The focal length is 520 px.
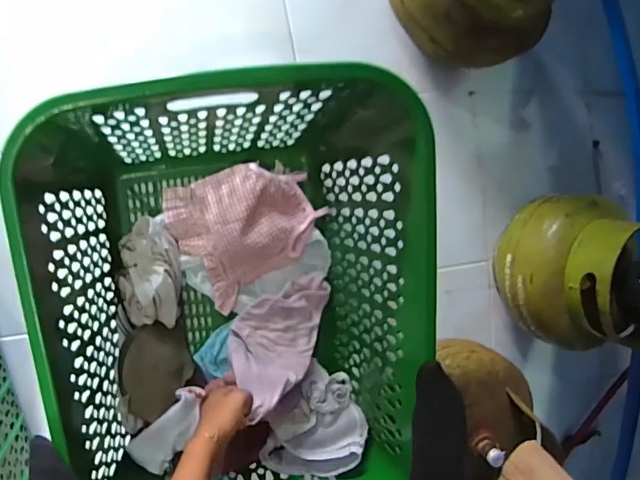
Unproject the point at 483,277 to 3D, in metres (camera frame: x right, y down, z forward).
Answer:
(0.292, 0.061, 0.887)

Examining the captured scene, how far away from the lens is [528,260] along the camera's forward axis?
741 mm

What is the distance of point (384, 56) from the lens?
0.81 meters

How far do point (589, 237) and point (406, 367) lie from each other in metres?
0.35

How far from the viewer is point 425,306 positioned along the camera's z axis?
55.4 centimetres

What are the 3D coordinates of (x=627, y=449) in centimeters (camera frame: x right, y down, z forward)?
(60.3, 36.6, 80.0)

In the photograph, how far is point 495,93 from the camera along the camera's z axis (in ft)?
2.84

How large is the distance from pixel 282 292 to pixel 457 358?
27.7 centimetres

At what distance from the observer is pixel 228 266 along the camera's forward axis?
750 mm

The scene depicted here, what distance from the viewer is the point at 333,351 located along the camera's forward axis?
79.2 cm

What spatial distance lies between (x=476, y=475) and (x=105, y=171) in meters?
0.68

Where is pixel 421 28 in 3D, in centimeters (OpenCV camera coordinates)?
(15.6, -31.1, 70.9)

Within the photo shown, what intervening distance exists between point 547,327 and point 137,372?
601mm

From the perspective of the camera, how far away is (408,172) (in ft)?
1.83

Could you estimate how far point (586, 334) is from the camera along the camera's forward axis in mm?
702

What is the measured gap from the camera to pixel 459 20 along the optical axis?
658 millimetres
